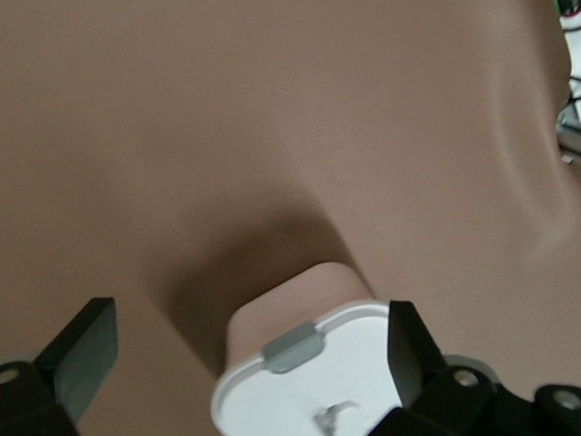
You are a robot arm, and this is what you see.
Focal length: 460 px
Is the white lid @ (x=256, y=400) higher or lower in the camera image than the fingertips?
lower

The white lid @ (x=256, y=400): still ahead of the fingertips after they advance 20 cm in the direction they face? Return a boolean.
true

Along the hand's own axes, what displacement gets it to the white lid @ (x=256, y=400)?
1.8 cm to the left, then 24.1 cm down, then 32.6 cm forward

